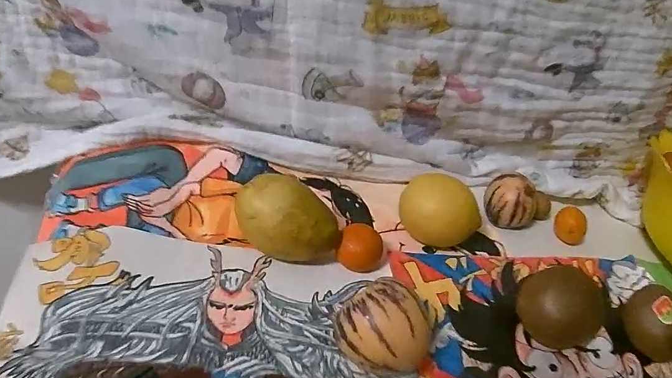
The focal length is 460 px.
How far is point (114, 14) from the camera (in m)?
0.301
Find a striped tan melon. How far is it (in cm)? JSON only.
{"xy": [382, 325], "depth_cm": 23.1}
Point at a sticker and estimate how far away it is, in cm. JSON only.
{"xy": [662, 307], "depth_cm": 26.6}
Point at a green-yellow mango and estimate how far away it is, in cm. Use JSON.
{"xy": [287, 217], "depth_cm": 29.1}
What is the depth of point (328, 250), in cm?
31.1
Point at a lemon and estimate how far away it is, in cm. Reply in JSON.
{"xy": [439, 210], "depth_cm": 32.7}
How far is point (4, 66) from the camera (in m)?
0.313
